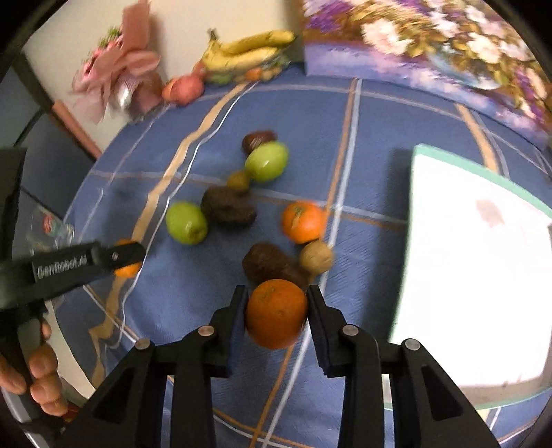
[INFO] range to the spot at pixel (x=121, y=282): 204 millimetres.
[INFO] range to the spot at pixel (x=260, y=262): 150 millimetres.
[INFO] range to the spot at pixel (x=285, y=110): 262 millimetres.
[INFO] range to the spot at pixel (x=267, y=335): 94 millimetres.
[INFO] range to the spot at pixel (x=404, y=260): 149 millimetres.
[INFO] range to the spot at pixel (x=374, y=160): 195 millimetres.
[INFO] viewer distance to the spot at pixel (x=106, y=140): 584 millimetres.
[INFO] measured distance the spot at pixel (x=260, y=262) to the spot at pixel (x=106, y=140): 894 millimetres.
